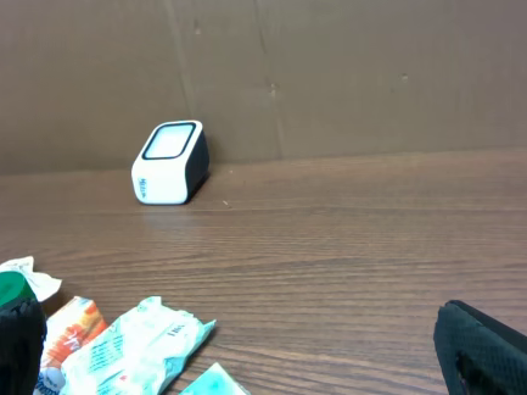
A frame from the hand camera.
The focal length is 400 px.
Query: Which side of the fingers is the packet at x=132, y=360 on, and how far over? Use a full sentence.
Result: The lateral move that lines the hand up with the packet at x=132, y=360 is 0.091 metres to the left.
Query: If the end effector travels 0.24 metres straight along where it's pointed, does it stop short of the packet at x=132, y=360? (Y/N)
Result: N
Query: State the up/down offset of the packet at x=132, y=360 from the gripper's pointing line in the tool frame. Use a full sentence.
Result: On the wrist cam picture, the packet at x=132, y=360 is away from where the fingers aim, vertically, by 0.185 metres down.
